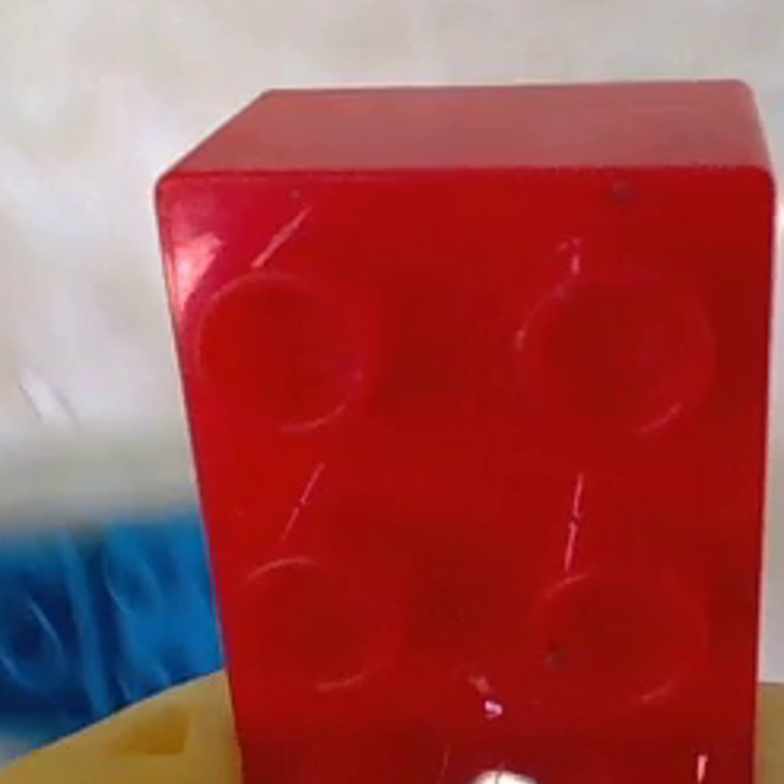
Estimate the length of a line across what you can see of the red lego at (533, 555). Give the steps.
Physical span ~ 3.3 cm
Edges: (214, 555), (760, 555)
Span in the image = 760 - 214 = 546 px
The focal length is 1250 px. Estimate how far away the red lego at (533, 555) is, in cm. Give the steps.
Depth = focal length * physical span / span in the image = 1250 * 3.3 / 546 = 7.6 cm
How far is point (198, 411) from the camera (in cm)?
7.5
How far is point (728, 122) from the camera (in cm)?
7.7
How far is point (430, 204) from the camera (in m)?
0.069
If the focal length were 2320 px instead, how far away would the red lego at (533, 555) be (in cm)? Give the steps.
Depth = focal length * physical span / span in the image = 2320 * 3.3 / 546 = 14.0 cm
